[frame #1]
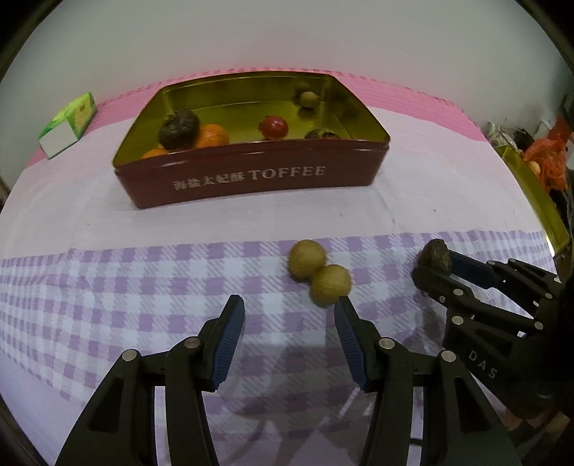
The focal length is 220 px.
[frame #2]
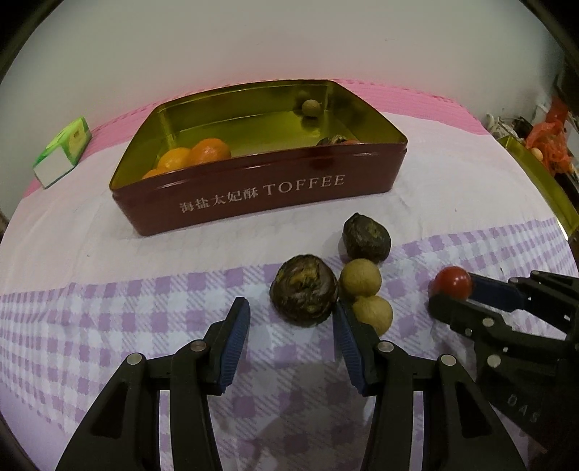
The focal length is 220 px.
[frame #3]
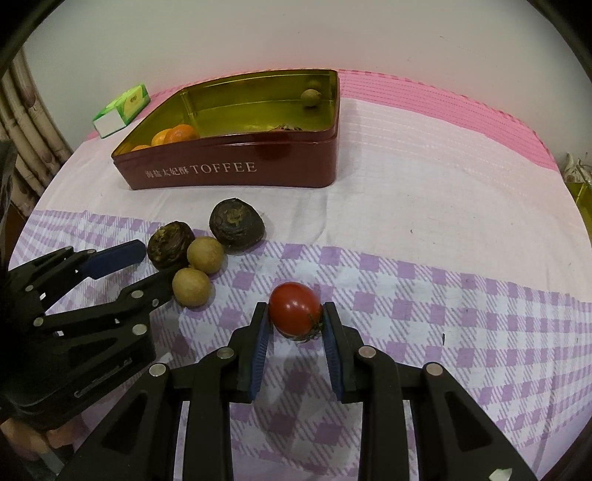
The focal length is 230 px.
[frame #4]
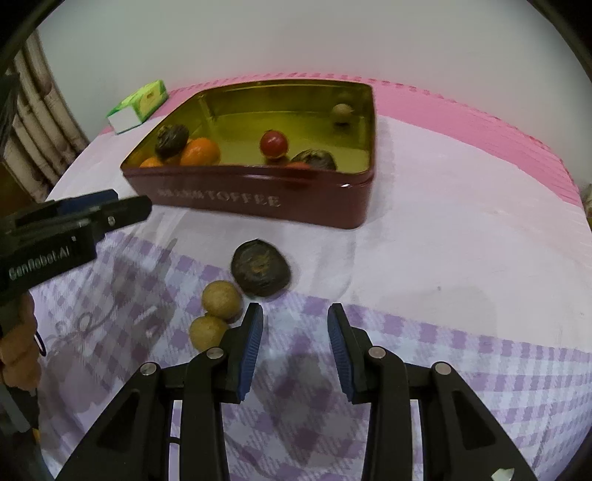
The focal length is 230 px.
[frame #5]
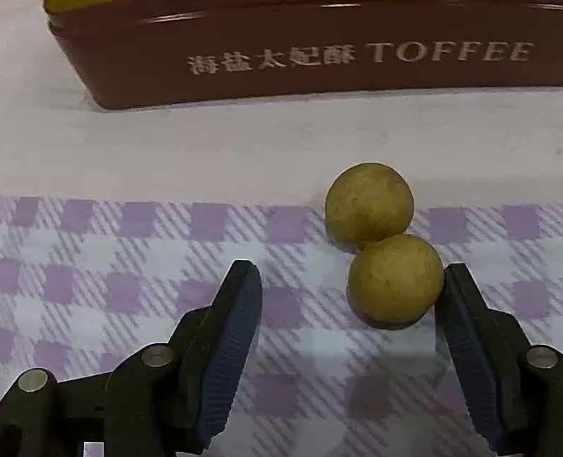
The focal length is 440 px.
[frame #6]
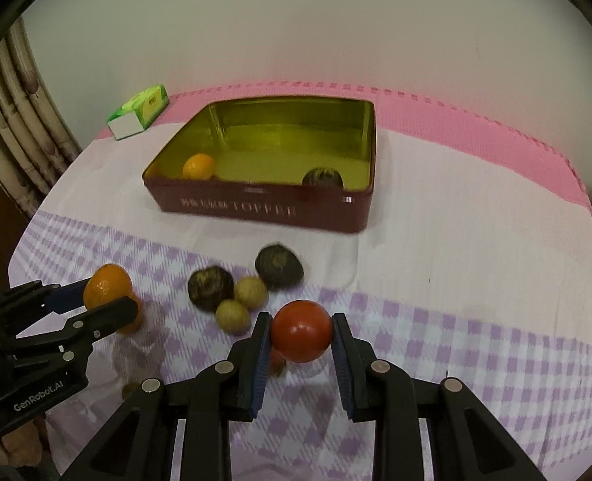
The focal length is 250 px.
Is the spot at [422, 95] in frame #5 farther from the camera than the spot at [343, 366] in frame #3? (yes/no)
yes
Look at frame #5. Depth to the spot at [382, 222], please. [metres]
0.116 metres
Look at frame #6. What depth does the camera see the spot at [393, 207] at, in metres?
0.228 metres
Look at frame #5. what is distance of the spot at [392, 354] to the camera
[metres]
0.120 metres
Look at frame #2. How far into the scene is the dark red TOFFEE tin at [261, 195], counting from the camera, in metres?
0.155 metres
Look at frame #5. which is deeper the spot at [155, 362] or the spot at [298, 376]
the spot at [298, 376]
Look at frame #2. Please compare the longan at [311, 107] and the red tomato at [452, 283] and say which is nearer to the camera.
the red tomato
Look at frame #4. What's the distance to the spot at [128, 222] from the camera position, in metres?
0.117 metres
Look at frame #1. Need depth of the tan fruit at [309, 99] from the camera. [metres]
0.249 metres
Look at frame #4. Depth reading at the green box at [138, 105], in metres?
0.318 metres
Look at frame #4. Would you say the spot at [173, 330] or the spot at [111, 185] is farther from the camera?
the spot at [111, 185]
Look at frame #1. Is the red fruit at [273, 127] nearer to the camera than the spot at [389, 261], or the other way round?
the spot at [389, 261]
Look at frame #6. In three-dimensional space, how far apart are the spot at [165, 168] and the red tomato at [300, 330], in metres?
0.261 metres
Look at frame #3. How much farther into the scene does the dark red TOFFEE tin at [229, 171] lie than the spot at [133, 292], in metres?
0.078 metres
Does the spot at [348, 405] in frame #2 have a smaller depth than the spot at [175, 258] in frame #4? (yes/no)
yes
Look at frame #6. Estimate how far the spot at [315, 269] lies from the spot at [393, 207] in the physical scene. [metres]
0.102 metres
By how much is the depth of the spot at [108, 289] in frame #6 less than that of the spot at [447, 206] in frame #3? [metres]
0.035 metres
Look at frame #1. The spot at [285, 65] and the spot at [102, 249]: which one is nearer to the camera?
the spot at [102, 249]
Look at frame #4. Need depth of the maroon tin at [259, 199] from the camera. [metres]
0.159 metres
